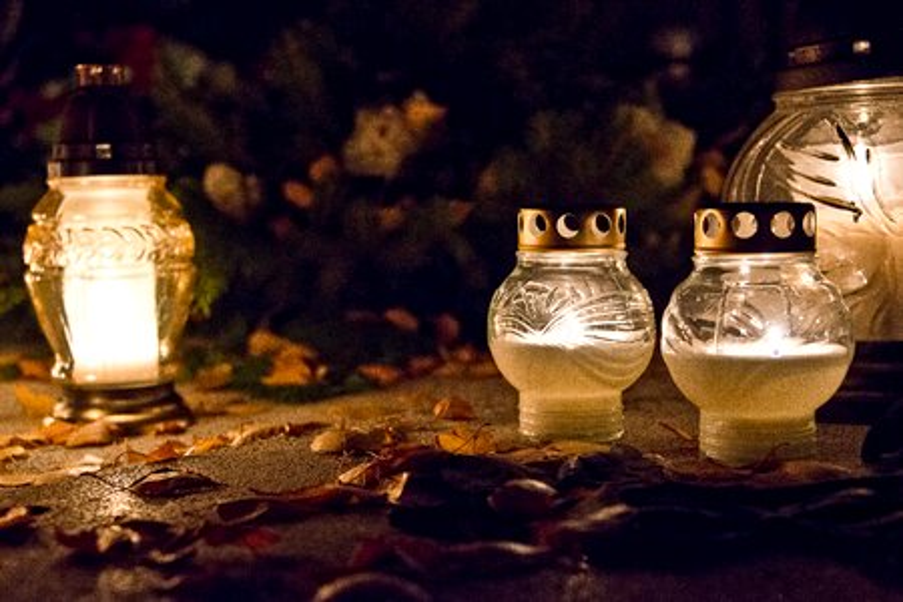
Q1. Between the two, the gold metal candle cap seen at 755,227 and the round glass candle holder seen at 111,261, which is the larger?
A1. the round glass candle holder

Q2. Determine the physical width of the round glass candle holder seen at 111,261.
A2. 0.10 metres

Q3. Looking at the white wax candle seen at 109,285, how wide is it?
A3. 0.06 metres

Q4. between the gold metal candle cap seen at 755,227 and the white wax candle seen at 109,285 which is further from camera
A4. the white wax candle

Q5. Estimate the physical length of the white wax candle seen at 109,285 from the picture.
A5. 0.13 metres

